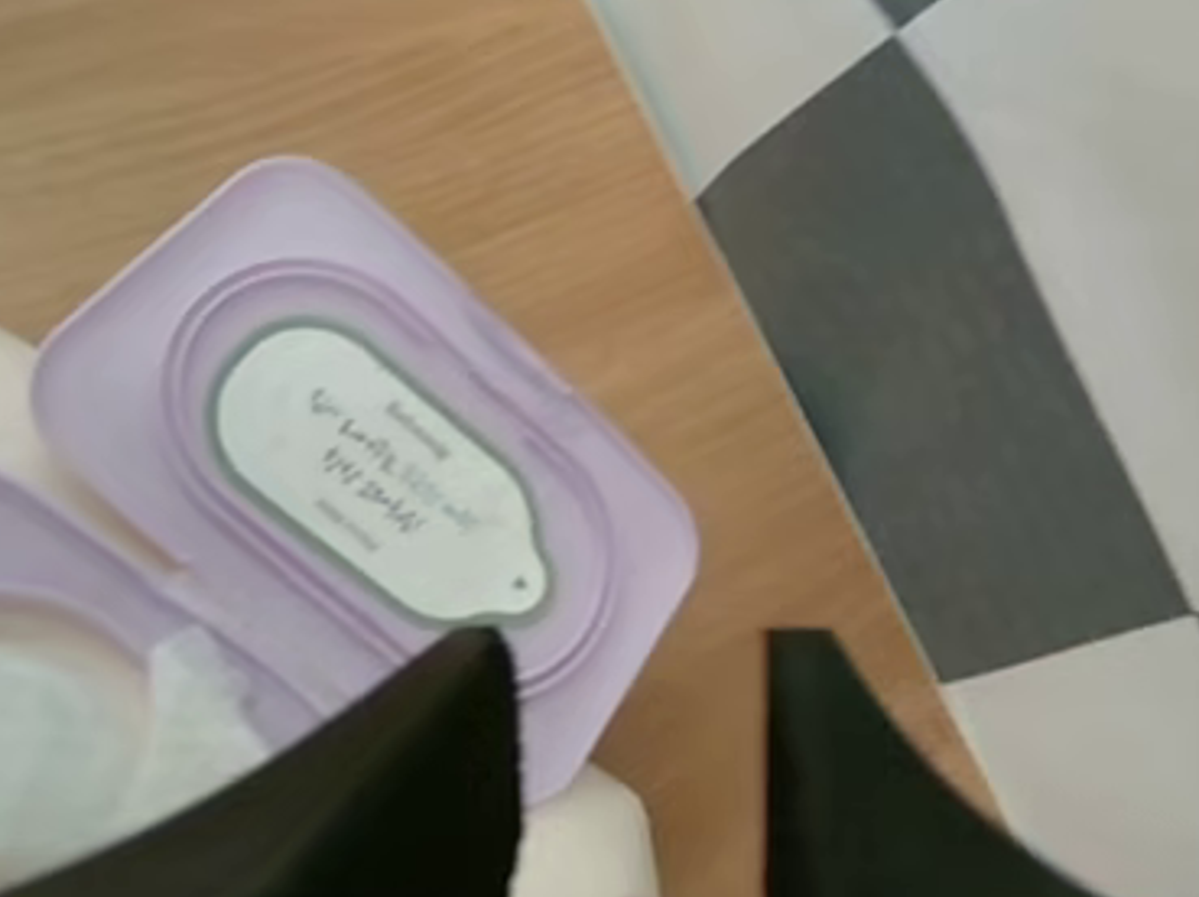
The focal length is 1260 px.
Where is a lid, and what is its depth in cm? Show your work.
Position in the image: (365, 469)
Endpoints: (138, 263), (610, 714)
Span in pixels = √((610 − 138)² + (714 − 263)²) = 653 px
Actual span ≈ 11.0 cm
Distance from the camera = focal length × actual span / span in pixels = 1260 × 11.0 / 653 = 21.2 cm
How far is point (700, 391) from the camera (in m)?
0.342
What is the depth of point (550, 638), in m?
0.225
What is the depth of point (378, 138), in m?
0.318
